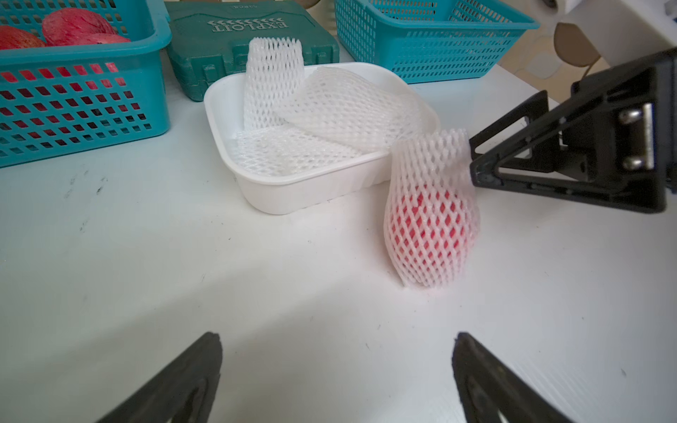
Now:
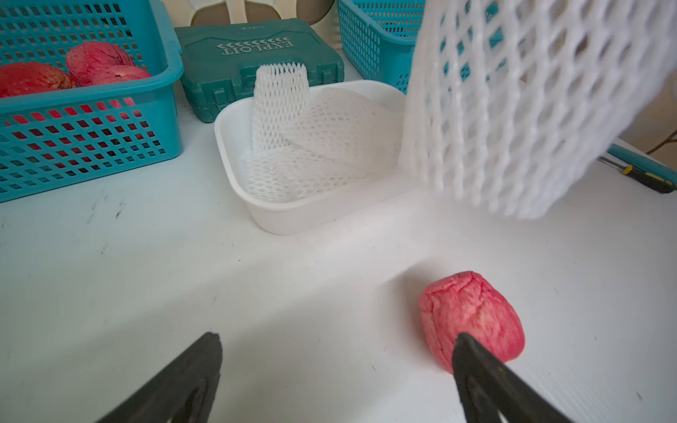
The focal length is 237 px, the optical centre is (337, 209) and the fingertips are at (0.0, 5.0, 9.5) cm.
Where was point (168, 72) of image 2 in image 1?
[154, 37]
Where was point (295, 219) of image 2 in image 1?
[289, 196]
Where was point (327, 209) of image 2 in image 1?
[321, 188]
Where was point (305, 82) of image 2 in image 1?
[300, 59]
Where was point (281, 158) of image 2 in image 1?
[274, 135]
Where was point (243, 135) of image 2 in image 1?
[234, 113]
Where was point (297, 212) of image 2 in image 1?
[291, 188]
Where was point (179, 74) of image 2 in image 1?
[166, 40]
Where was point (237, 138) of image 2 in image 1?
[228, 116]
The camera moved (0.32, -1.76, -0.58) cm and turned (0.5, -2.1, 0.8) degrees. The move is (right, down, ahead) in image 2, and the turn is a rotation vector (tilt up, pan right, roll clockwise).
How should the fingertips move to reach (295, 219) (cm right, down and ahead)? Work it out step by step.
Match in image 1: (289, 196)
Lens distortion: small, but non-square pixels can throw off triangulation
Estimated depth ≈ 23.5 cm
Right of the camera = (x - centre x) · depth / focal length = (295 - 337) · 23.5 / 237 = -4.2 cm
Down from the camera = (y - centre y) · depth / focal length = (219 - 209) · 23.5 / 237 = 1.0 cm
From the fingertips = (right, down, depth) - fingertips = (-4.2, 1.0, 23.5) - (0.0, 5.0, 9.5) = (-4.2, -4.0, 14.0) cm
Between the fingers? no
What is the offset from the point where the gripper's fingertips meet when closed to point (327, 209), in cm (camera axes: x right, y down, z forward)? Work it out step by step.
Match in image 1: (321, 188)
Lens distortion: small, but non-square pixels can throw off triangulation
Estimated depth ≈ 24.8 cm
Right of the camera = (x - centre x) · depth / focal length = (327 - 337) · 24.8 / 237 = -1.0 cm
Down from the camera = (y - centre y) · depth / focal length = (209 - 209) · 24.8 / 237 = 0.0 cm
From the fingertips = (right, down, depth) - fingertips = (-1.0, 0.0, 24.8) - (0.0, 5.0, 9.5) = (-1.0, -5.0, 15.3) cm
Between the fingers? no
